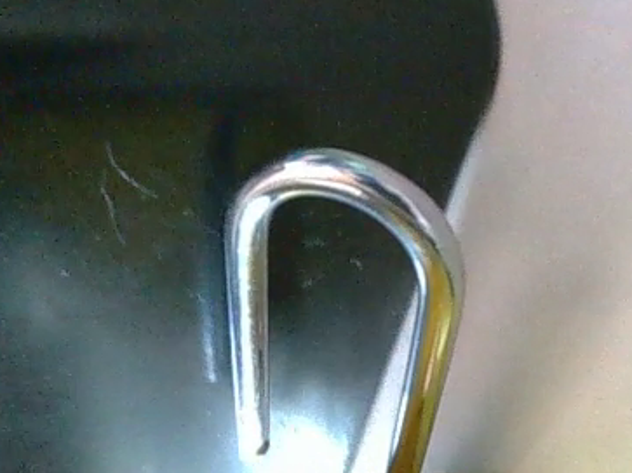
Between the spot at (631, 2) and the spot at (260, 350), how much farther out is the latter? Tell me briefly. Approximately 4.5 centimeters.
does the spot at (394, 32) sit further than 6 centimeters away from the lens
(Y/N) Y
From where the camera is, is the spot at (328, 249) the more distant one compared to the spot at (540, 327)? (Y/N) Y
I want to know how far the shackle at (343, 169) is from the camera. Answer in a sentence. The camera is 7.1 centimeters from the shackle at (343, 169).
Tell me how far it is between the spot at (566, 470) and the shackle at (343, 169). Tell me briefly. About 4.3 centimeters.
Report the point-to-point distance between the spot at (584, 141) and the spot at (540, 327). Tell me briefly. Around 2.3 centimeters, point to point.
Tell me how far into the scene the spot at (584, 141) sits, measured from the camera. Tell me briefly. About 6.7 centimeters from the camera.
